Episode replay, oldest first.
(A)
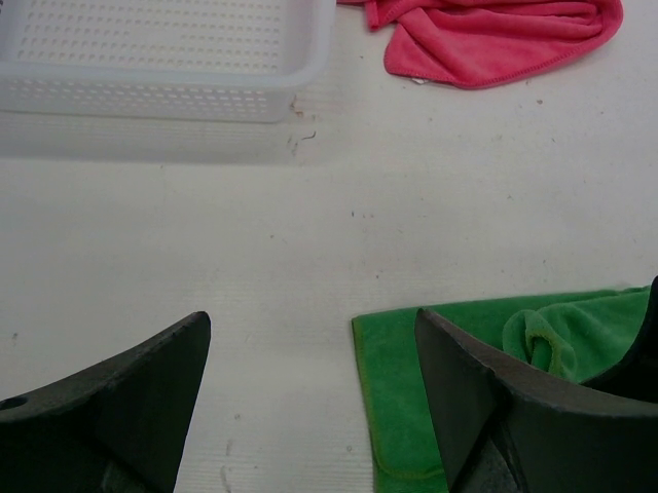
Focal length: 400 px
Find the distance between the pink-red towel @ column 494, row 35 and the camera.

0.443 metres.

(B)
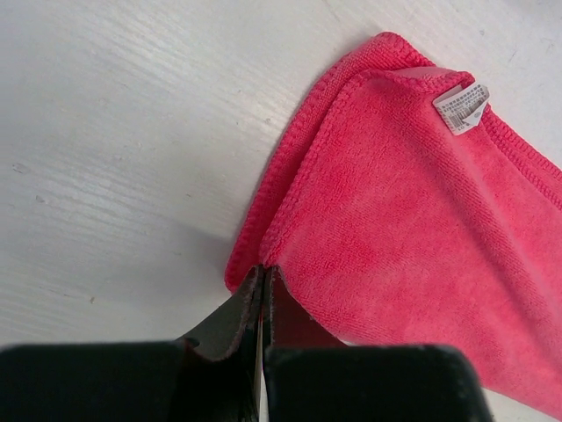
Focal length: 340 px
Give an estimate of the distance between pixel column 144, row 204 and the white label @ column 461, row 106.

0.143 metres.

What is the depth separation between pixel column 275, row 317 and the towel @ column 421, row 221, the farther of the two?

0.085 metres.

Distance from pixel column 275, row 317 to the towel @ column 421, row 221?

0.114 metres.

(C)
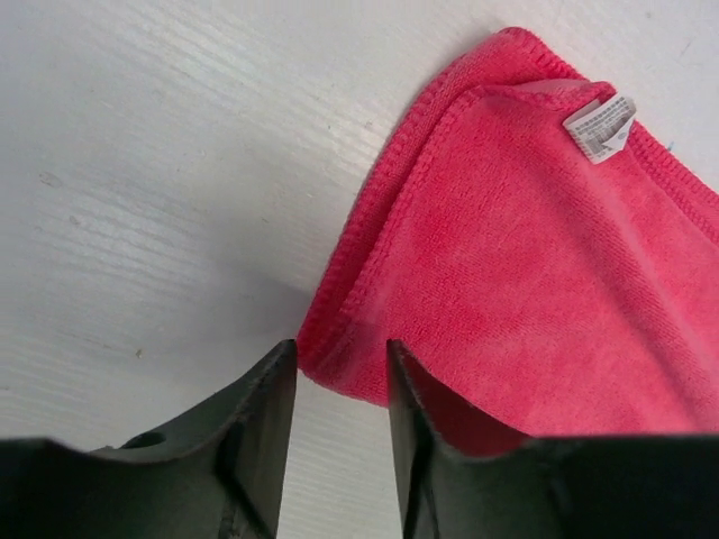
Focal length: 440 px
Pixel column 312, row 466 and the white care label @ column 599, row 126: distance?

0.167 metres.

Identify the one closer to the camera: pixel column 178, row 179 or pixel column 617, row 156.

Pixel column 178, row 179.

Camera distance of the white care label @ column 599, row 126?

0.150 metres.

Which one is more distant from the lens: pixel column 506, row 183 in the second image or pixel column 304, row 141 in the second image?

Pixel column 506, row 183 in the second image.

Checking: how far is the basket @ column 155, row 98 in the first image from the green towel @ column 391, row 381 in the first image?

0.308 metres.

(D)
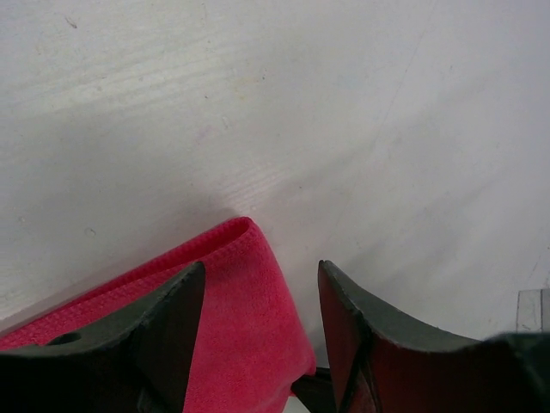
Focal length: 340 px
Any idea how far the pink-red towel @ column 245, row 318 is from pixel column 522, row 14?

0.336 metres.

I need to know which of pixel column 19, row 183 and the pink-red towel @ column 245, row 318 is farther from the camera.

The pink-red towel @ column 245, row 318.

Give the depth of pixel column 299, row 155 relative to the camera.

0.210 metres.

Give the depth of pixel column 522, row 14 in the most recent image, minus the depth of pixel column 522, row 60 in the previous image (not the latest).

0.138 metres.

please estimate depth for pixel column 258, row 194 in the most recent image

0.202 metres.

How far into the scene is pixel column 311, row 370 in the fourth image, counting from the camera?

0.234 metres.

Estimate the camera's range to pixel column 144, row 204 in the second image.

0.143 metres.

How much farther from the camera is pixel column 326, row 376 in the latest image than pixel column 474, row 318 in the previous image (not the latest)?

0.053 metres.

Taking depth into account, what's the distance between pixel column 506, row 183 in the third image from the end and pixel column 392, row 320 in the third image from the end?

0.096 metres.

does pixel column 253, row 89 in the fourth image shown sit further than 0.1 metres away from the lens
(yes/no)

Yes.

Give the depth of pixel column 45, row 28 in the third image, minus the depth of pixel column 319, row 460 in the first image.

-0.197 metres.

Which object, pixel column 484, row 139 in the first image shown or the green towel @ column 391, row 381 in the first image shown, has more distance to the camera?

Pixel column 484, row 139 in the first image shown.

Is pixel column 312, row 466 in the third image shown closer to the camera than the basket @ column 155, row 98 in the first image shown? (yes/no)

Yes.

